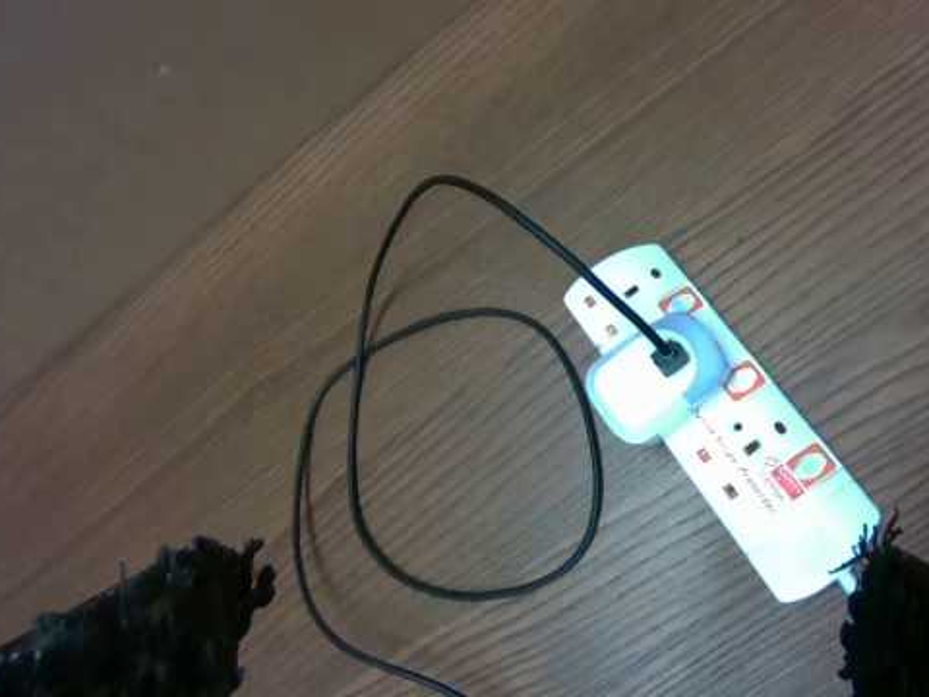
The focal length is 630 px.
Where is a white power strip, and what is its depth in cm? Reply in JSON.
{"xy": [792, 506], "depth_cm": 30.7}
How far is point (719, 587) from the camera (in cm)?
33.4
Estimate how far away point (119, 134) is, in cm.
42.6
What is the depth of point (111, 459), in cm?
50.2
